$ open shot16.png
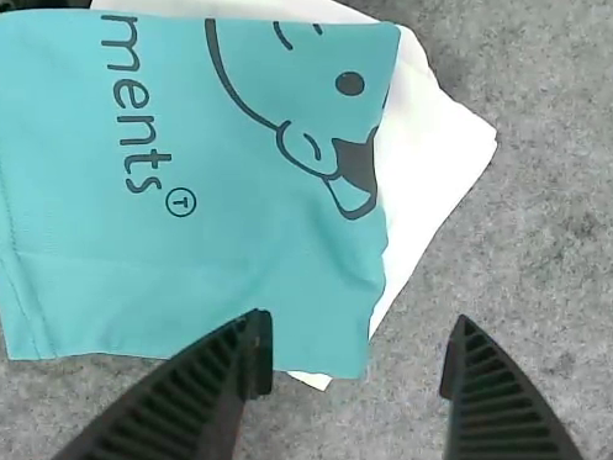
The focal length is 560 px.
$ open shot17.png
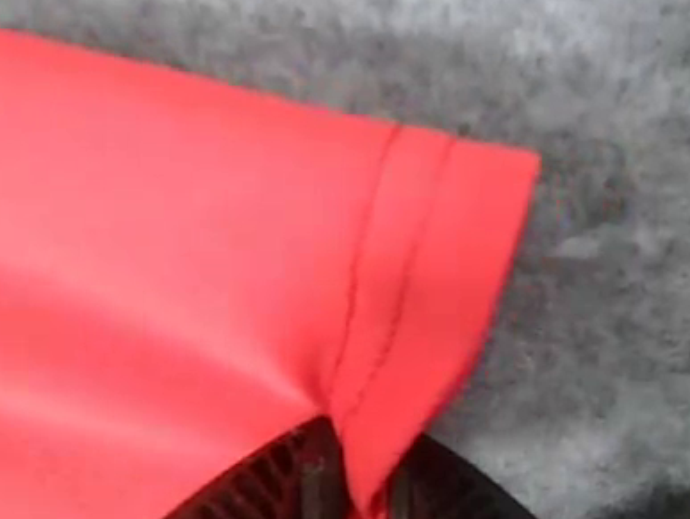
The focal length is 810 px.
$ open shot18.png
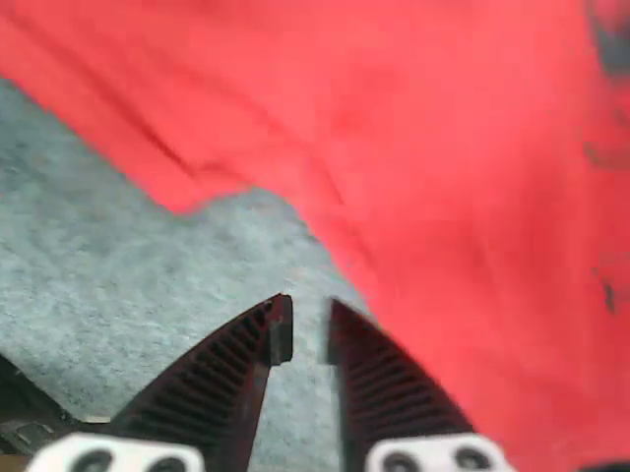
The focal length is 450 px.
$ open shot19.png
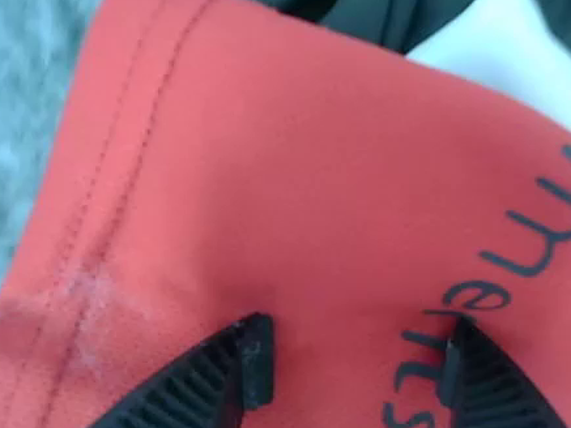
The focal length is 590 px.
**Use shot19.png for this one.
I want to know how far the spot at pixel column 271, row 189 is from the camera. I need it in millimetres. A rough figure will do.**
Estimated at 134 mm.

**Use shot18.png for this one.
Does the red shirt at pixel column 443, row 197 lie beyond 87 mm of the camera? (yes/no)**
yes

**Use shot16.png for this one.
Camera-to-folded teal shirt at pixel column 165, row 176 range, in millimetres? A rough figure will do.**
Estimated at 212 mm.

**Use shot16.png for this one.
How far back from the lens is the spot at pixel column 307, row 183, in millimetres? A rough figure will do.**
Roughly 215 mm from the viewpoint.

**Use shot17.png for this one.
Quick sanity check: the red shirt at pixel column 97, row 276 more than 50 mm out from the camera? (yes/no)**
yes

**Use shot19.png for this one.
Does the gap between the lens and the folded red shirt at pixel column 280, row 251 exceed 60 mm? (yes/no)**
yes

